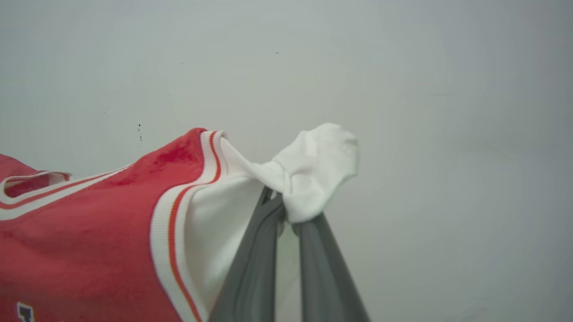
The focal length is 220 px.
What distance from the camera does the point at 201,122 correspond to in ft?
1.44

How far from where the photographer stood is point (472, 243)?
1.304 feet

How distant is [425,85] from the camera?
0.39 m

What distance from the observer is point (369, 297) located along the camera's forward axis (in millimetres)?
424

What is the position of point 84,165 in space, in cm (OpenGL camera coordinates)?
(-45.1, -1.7, -47.3)

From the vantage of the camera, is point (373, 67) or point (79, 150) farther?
point (79, 150)

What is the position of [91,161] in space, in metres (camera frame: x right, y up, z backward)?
(-0.430, -0.008, -0.470)

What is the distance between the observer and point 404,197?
40.7 centimetres

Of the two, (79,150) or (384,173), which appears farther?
(79,150)

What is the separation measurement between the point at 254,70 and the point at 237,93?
56 mm

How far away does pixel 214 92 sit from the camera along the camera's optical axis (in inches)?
17.10

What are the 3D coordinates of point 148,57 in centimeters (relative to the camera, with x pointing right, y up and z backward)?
(-28.6, 21.1, -44.6)

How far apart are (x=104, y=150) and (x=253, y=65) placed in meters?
0.37

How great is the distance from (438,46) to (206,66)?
44.0 cm

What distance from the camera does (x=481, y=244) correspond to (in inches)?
15.57

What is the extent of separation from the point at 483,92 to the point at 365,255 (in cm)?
37.2

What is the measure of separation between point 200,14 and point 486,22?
541mm

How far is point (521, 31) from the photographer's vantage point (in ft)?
1.21

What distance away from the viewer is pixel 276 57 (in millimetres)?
418

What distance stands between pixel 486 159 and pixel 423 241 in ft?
0.63
